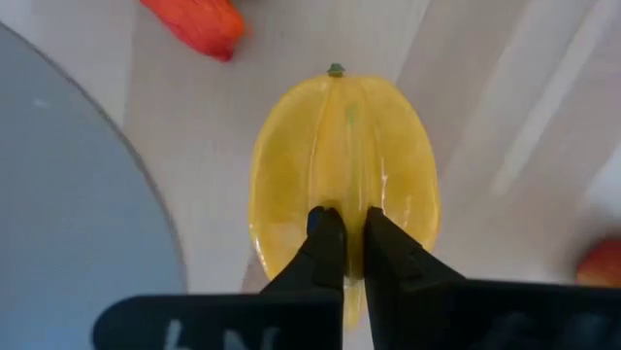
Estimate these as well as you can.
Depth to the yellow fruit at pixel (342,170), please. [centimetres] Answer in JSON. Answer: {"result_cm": 10.3}
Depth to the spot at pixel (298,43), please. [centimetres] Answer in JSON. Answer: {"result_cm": 16.1}
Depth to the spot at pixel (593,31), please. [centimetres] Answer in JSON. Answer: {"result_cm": 15.9}
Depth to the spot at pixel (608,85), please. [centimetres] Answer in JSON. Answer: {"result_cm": 16.8}
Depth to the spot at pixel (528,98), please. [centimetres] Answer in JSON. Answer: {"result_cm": 17.1}
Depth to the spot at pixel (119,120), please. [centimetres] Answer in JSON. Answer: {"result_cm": 17.5}
